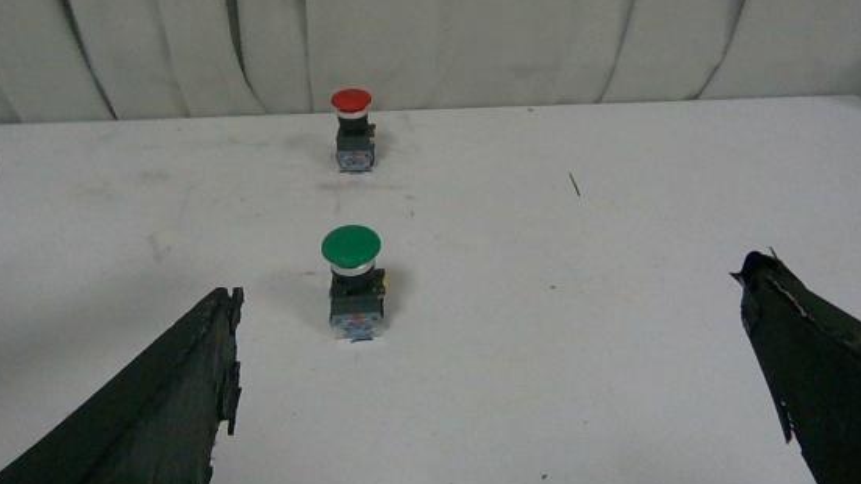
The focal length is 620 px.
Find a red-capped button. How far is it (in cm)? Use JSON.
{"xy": [347, 100], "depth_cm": 57.8}
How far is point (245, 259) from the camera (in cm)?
50.6
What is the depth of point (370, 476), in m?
0.347
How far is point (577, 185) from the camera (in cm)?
58.8
